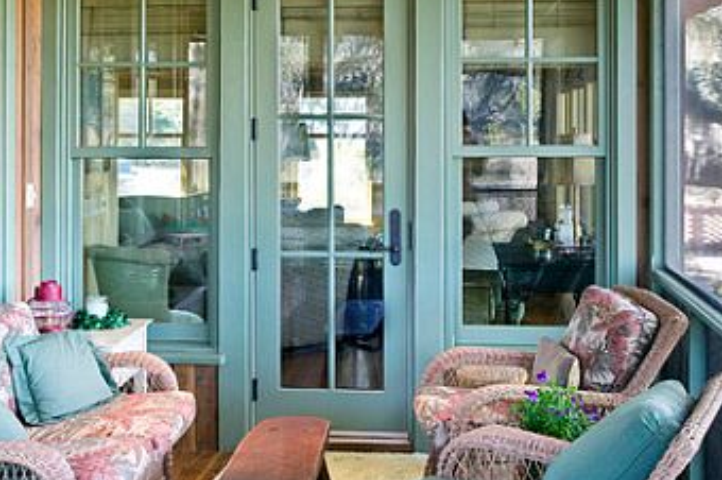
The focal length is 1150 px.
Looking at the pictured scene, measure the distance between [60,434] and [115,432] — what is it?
20 cm

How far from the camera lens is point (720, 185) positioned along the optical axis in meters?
4.15

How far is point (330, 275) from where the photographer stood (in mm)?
5517

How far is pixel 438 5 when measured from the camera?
17.4ft

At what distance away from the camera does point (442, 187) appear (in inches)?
211

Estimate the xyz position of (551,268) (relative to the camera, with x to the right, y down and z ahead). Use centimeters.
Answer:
(90, 14, 543)

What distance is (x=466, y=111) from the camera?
5384 mm

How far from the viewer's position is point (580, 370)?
427 centimetres

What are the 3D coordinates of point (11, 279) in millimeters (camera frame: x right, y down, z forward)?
(-1576, 177, 5166)

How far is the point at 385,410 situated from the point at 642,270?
4.53 ft

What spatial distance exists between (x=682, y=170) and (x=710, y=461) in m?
1.34

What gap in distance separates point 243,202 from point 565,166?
1530 millimetres

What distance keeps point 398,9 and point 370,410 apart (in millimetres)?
1915

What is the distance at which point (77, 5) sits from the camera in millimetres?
5506

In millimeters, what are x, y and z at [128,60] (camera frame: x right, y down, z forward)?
(-1119, -864, 5504)

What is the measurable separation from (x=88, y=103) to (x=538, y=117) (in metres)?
2.16

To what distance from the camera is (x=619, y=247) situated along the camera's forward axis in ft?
17.3

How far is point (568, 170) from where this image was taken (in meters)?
5.36
